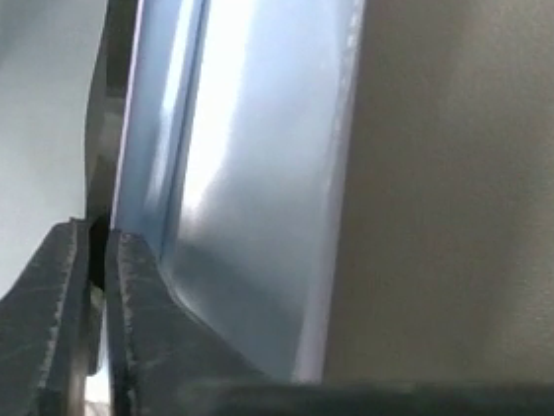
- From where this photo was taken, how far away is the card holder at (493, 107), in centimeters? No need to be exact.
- Looks like 12 centimeters.
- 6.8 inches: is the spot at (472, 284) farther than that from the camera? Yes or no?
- no
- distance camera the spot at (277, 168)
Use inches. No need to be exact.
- Roughly 5 inches.
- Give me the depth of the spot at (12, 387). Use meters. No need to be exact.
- The camera is 0.08 meters from the spot at (12, 387).
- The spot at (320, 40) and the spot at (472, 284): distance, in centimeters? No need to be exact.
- Just about 4 centimeters.
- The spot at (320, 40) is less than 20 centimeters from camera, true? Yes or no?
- yes
